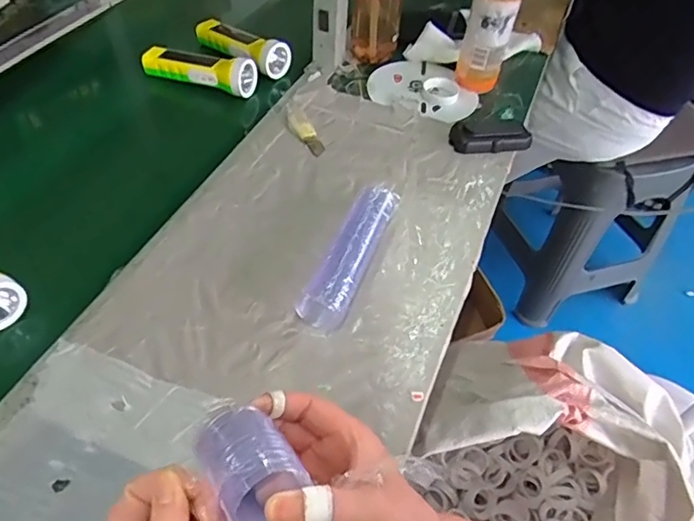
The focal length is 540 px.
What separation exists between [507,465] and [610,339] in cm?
68.0

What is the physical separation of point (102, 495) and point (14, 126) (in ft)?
1.892

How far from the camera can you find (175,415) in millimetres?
463

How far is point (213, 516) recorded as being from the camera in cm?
29.4

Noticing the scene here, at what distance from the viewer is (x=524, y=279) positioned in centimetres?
135.0

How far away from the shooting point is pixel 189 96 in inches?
29.55

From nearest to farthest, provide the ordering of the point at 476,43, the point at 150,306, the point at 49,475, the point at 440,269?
the point at 49,475 → the point at 150,306 → the point at 440,269 → the point at 476,43

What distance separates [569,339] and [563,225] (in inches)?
15.09

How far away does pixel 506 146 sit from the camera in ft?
2.236

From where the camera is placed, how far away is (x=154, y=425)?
0.455 meters

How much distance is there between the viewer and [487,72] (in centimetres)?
69.8

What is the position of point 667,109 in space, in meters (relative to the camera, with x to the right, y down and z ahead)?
(0.518, -0.244, 0.872)

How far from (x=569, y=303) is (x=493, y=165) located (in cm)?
83.0

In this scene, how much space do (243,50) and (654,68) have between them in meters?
0.611

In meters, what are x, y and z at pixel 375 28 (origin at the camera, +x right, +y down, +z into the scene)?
(0.038, -0.310, 0.721)

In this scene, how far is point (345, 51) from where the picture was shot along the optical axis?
0.745 meters

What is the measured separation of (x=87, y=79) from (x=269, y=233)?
1.576ft

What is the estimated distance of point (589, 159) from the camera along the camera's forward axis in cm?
104.8

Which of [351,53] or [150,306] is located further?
[351,53]

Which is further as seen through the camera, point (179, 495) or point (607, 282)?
point (607, 282)

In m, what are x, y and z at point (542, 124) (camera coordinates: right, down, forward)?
(0.373, -0.259, 1.027)

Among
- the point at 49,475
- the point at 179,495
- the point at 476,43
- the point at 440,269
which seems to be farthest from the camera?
the point at 476,43

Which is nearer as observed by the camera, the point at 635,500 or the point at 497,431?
the point at 497,431
